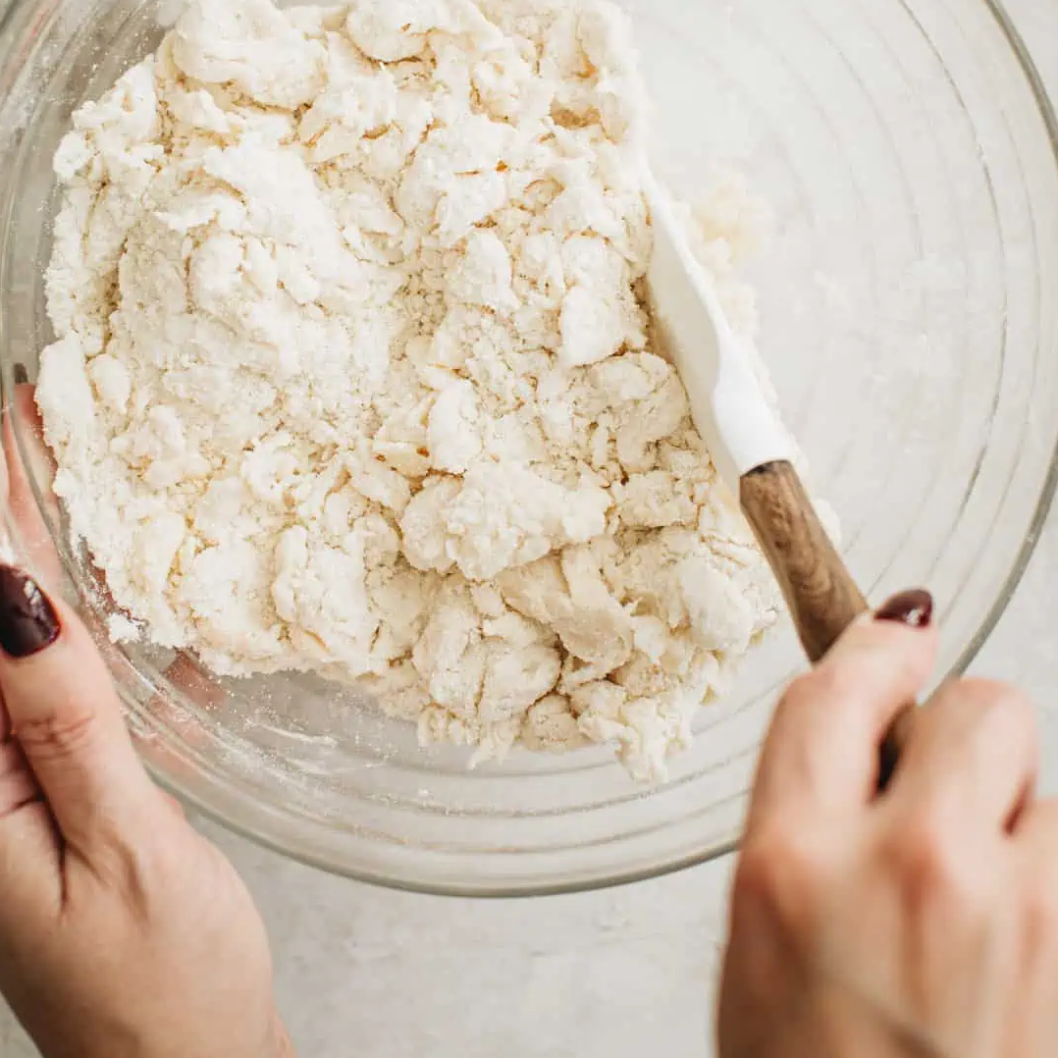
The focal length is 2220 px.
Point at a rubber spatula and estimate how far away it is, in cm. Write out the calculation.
Position in the image: (751, 441)
Edges: (650, 176), (888, 765)
Span in the image = sqrt((888 - 650)^2 + (765 - 176)^2) = 635 px
Real span: about 14.4 cm
Depth = focal length * real span / span in the image = 2220 * 14.4 / 635 = 50.3 cm
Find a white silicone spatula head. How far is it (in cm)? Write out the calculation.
Position in the image: (707, 352)
Edges: (646, 184), (752, 466)
Span in the image = sqrt((752 - 646)^2 + (466 - 184)^2) = 301 px
Real span: about 6.9 cm
Depth = focal length * real span / span in the image = 2220 * 6.9 / 301 = 50.9 cm
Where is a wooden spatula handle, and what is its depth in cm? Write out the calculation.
Position in the image: (811, 573)
Edges: (758, 467), (895, 765)
Span in the image = sqrt((895 - 758)^2 + (765 - 467)^2) = 328 px
Real span: about 7.2 cm
Depth = focal length * real span / span in the image = 2220 * 7.2 / 328 = 48.7 cm
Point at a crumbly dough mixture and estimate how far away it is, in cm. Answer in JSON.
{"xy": [399, 358], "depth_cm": 54.3}
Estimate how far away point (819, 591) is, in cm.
48.3
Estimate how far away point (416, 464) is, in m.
0.531
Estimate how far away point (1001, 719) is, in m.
0.422
